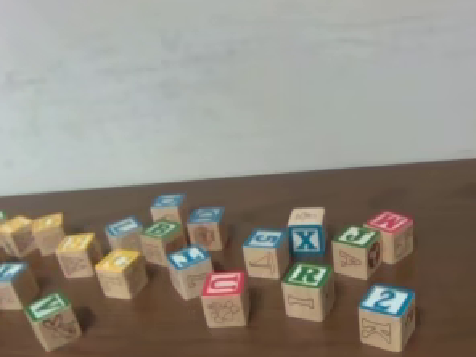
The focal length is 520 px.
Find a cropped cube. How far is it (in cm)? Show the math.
Position in the image: (389, 222)
Edge pixels: (384, 213), (406, 256)
Span in the image = sqrt((406 - 384)^2 + (256 - 213)^2) = 48 px
Physical span: about 4.0 cm
Depth = focal length * physical span / span in the image = 520 * 4.0 / 48 = 43.3 cm
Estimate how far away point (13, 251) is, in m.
0.539
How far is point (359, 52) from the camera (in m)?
0.541
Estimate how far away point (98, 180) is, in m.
0.673
